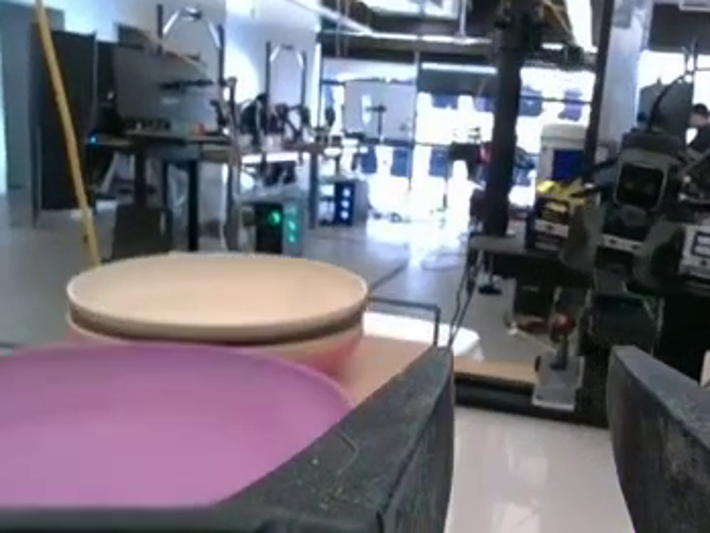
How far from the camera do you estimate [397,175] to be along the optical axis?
5087 mm

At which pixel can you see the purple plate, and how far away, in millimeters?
(66, 428), 337 millimeters

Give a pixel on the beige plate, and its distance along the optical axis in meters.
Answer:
(216, 293), 0.521 meters

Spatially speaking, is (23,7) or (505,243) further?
(23,7)

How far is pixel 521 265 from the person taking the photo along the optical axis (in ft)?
3.62

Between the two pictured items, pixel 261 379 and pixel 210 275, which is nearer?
pixel 261 379

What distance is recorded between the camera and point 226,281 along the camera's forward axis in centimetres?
53.9

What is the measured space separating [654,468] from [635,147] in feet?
2.01

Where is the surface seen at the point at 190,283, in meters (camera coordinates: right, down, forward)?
(-0.121, 0.013, 0.529)

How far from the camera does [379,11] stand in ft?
16.96

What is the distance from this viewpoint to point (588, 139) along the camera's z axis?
99.6cm

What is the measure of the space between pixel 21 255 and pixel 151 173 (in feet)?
3.36

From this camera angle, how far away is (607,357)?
721 mm

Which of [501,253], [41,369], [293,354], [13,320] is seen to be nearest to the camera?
[41,369]

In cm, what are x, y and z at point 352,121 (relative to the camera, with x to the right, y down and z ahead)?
(0.5, -108.6, 501.4)

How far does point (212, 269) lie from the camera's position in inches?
21.80

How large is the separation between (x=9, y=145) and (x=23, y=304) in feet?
8.66

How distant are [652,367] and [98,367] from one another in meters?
0.32

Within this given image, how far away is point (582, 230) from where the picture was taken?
0.58 m
